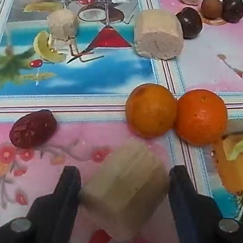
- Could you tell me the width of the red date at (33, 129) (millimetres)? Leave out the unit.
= 21
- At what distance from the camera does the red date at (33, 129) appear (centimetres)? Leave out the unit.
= 15.1
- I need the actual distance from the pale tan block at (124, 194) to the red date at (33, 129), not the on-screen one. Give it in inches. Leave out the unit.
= 3.0
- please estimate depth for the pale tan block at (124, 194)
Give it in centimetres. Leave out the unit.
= 9.9
